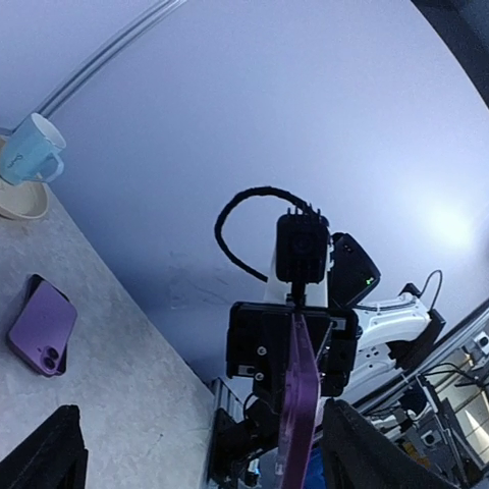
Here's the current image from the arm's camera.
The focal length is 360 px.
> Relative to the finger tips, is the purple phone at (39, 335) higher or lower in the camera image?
higher
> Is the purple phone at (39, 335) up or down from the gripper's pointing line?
down
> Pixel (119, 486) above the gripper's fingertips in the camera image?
no
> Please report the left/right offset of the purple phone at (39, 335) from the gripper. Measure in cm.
left: 18.4
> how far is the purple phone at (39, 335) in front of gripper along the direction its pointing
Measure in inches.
9.3
